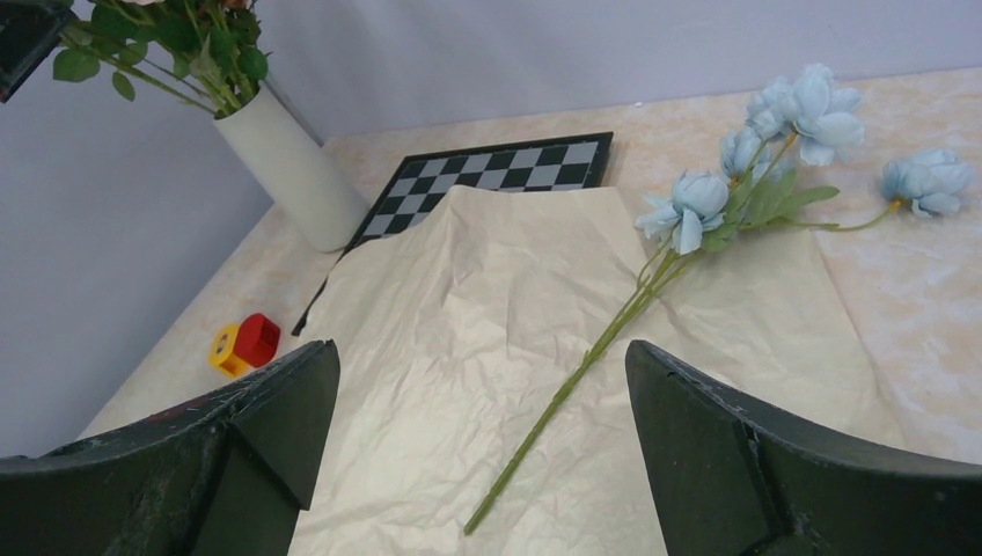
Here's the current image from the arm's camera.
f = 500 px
Which border of the image, right or left, is farther from the white vase? right
Which side of centre, left or right, is the only one the white vase is absent from? right
